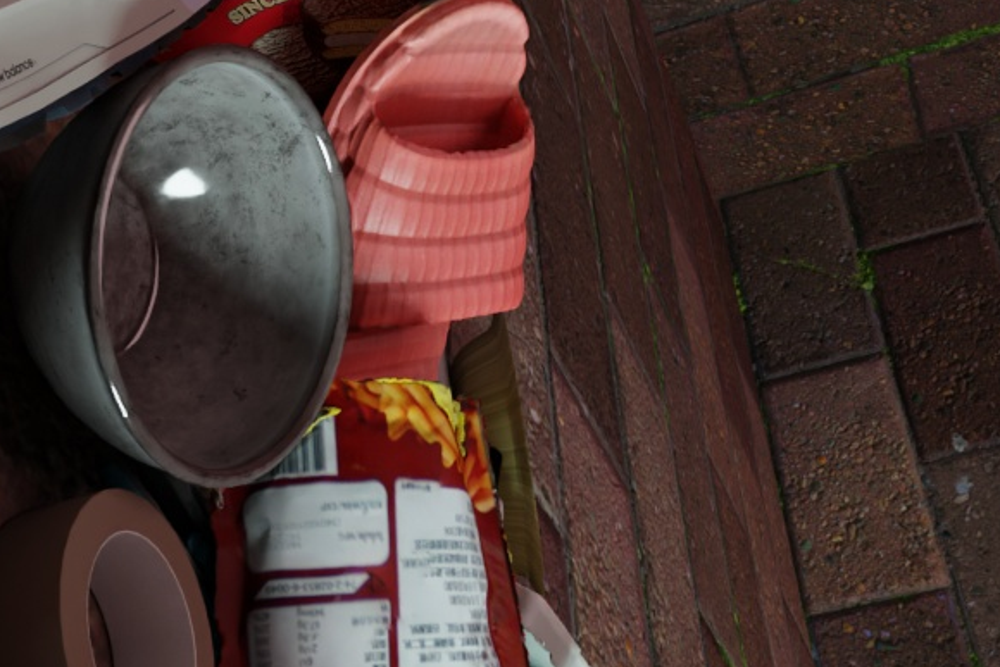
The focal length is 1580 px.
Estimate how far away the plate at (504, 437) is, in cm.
92.8
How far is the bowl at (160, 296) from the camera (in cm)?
53.5
